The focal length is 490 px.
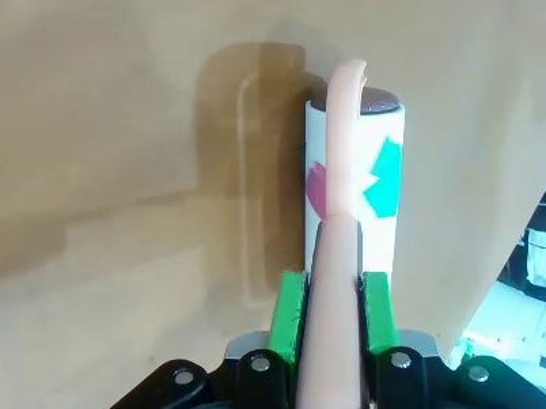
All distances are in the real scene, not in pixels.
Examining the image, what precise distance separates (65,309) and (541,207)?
205.4cm

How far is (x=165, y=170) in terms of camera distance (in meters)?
0.18

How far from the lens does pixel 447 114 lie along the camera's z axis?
13.54 inches

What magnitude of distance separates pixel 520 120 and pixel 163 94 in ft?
1.54

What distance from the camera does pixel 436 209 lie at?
37.7cm

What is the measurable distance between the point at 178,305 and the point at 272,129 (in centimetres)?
8.4

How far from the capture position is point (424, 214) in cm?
36.1

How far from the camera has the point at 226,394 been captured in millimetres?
107

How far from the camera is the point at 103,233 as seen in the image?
16.5 centimetres

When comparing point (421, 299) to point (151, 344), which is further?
point (421, 299)

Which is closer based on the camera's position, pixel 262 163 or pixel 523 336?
pixel 262 163

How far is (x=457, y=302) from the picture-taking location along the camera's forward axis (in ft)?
1.62

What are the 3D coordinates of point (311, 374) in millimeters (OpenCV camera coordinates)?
(9, 42, 116)

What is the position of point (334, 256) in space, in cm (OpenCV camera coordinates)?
(1.9, 1.6, 15.2)

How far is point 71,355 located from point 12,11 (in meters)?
0.12

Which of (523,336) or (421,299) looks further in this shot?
(523,336)

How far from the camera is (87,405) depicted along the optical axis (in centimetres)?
17.7

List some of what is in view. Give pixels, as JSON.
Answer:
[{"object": "drum", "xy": [356, 188]}]
